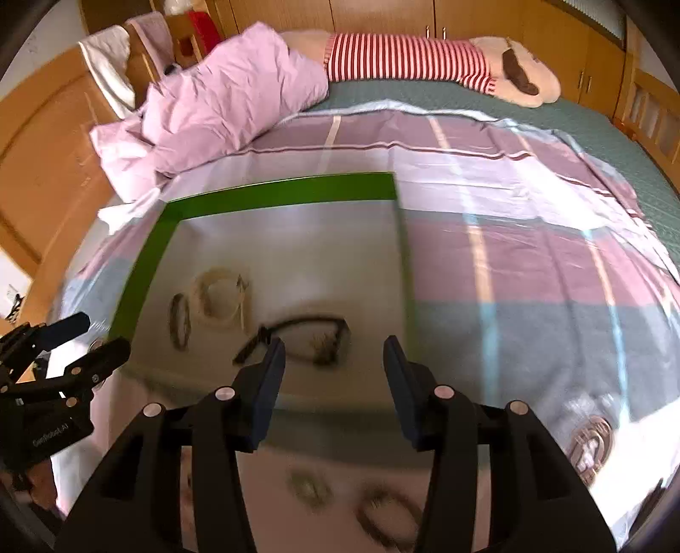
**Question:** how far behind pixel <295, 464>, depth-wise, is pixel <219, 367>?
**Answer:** Roughly 53 mm

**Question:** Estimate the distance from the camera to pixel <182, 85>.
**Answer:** Roughly 382 mm

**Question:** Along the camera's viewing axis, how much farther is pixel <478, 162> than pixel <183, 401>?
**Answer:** Roughly 137 mm

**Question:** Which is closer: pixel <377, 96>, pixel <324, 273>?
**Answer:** Pixel <324, 273>

